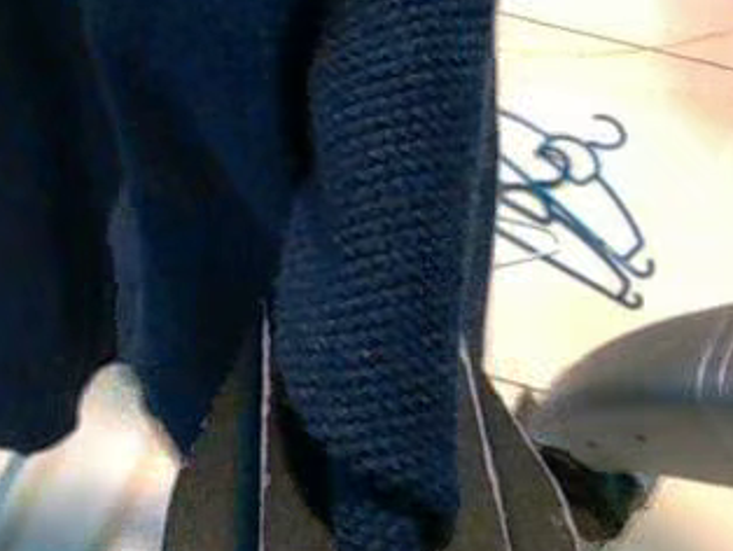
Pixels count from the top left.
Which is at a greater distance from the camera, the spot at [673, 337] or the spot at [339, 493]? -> the spot at [673, 337]
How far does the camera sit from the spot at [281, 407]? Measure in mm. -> 77 millimetres
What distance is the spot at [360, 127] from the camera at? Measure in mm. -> 67 millimetres
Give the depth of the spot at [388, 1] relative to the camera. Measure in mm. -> 66 millimetres
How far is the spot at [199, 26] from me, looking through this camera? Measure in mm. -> 78 millimetres
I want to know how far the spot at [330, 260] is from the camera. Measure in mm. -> 70 millimetres
